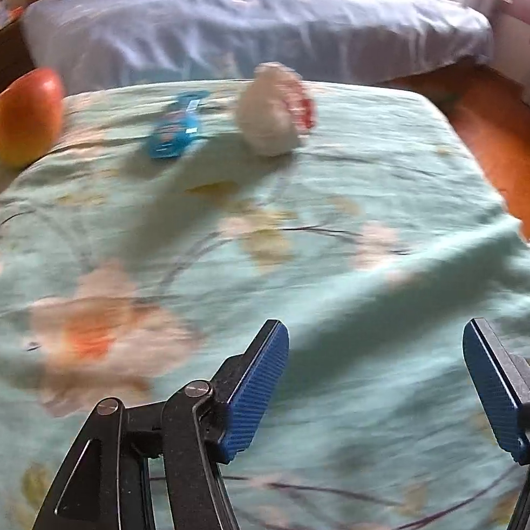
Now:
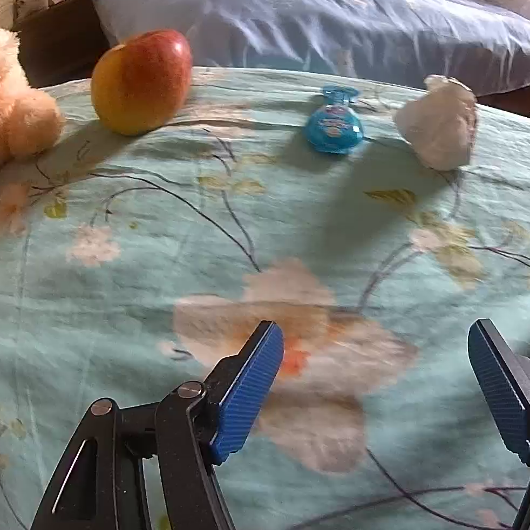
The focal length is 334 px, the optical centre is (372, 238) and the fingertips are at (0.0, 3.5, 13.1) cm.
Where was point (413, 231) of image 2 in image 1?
[224, 220]
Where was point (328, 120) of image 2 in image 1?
[167, 126]
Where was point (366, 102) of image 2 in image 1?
[216, 102]
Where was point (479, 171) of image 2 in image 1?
[317, 151]
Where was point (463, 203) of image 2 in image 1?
[288, 186]
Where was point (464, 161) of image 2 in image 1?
[293, 143]
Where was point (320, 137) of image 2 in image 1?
[156, 144]
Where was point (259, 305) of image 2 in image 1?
[84, 301]
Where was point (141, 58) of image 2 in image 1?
[14, 100]
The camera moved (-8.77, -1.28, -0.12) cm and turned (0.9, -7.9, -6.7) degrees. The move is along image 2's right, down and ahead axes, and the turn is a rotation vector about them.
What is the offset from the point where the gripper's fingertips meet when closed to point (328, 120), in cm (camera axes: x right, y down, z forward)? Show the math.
In image 1: (167, 126)
Lens distortion: too large to triangulate
Estimated depth ~ 24.0 cm
Right of the camera ~ -3.3 cm
Down from the camera ~ -8.9 cm
From the fingertips = (right, down, depth) - fingertips = (-3.3, -8.9, 24.0) - (0.0, 3.5, 13.1) = (-3.3, -12.4, 10.9) cm
If I closed now, would that point be between the fingertips? no
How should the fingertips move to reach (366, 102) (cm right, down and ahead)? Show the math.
In image 1: (216, 102)
Lens distortion: too large to triangulate
Estimated depth ~ 29.6 cm
Right of the camera ~ -0.5 cm
Down from the camera ~ -12.8 cm
From the fingertips = (right, down, depth) - fingertips = (-0.5, -12.8, 29.6) - (0.0, 3.5, 13.1) = (-0.5, -16.3, 16.5) cm
If I closed now, would that point be between the fingertips? no
